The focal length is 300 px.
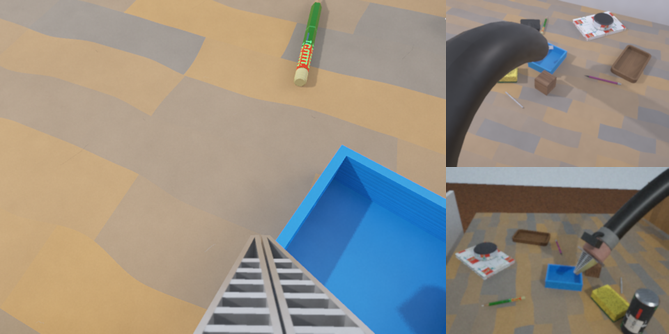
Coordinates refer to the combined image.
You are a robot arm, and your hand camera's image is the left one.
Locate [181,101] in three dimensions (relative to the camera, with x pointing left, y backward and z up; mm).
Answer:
(32, -231, 50)

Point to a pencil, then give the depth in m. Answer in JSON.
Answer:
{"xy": [308, 44], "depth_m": 0.247}

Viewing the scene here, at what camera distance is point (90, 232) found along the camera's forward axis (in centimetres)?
18.0

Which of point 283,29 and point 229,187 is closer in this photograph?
point 229,187

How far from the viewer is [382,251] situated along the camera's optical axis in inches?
6.50

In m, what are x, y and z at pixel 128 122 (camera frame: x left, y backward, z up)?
(0.070, -0.223, 0.033)

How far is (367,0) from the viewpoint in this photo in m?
0.29

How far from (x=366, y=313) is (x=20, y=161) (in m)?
0.23

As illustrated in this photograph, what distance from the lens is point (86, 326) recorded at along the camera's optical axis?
154 millimetres

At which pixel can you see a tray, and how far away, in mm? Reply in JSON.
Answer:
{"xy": [374, 244], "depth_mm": 167}

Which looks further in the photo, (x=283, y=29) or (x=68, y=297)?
(x=283, y=29)

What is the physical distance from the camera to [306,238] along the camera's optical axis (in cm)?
17.0

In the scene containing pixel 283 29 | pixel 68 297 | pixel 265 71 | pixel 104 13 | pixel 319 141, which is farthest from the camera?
pixel 104 13

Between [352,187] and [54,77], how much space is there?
245 mm

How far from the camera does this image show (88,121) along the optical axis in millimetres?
224

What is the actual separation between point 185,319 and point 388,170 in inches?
5.17

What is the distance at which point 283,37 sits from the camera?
0.873 feet

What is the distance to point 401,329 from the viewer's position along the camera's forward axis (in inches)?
5.74

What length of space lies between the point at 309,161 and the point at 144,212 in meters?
0.11
